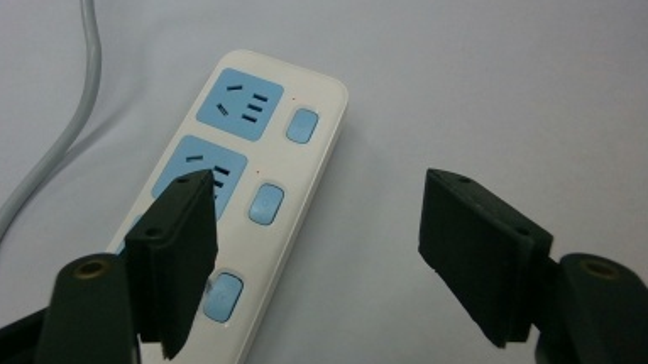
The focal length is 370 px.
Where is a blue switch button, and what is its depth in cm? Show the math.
Pixel: (269, 193)
Edge pixels: (258, 221), (274, 186)
Size in the image = sqrt((274 - 258)^2 + (221 - 186)^2) = 38 px
Actual size: about 1.7 cm
Distance = focal length * actual size / size in the image = 370 * 1.7 / 38 = 16.6 cm
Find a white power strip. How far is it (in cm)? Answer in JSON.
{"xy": [258, 132], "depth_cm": 17.3}
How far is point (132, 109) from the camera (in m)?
0.215
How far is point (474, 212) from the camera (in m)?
0.080
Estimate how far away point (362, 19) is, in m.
0.238
